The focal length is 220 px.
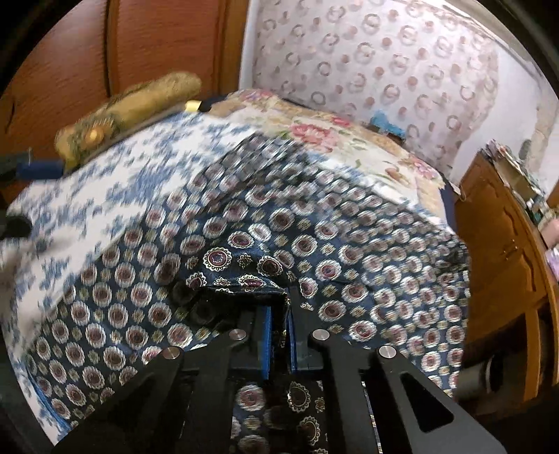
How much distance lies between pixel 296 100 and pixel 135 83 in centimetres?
151.6

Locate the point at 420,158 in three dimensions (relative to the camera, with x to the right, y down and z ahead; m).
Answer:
(1.251, -0.712, 1.499)

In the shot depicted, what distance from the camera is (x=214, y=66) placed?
977 millimetres

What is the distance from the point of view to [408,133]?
1.44 meters

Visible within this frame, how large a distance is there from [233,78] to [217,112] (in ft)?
3.61

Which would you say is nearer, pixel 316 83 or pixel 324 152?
pixel 324 152

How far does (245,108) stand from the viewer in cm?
115.4

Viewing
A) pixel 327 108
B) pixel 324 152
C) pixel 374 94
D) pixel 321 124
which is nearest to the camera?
pixel 324 152

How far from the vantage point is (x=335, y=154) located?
0.96m

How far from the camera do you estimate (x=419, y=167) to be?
3.452 feet

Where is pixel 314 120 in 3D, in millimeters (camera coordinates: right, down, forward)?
(231, -741, 1189)

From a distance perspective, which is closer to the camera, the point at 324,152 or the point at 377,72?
the point at 324,152

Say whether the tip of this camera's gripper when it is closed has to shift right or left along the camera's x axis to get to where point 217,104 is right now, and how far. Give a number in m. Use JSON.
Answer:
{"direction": "left", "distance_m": 0.381}

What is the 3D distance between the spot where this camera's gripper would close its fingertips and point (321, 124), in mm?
1287

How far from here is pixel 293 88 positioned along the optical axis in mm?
1668

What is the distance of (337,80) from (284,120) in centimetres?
89.2

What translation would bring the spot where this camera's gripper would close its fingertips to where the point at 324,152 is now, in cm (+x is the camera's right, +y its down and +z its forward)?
(22.1, -45.4, 83.2)

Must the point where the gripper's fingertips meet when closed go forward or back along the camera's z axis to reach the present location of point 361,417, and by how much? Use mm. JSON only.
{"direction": "back", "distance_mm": 88}

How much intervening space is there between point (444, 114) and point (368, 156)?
3.456ft

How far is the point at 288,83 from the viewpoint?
1.66 meters

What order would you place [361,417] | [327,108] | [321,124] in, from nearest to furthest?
[361,417], [321,124], [327,108]

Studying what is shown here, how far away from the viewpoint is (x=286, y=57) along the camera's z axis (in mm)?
1464

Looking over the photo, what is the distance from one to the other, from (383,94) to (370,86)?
125 mm

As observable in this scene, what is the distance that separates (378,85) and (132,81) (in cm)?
173.2

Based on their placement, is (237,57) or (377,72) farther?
(237,57)

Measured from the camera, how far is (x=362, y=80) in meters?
1.34

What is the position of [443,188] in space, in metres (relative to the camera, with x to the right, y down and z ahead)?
(0.983, -0.308, 0.987)
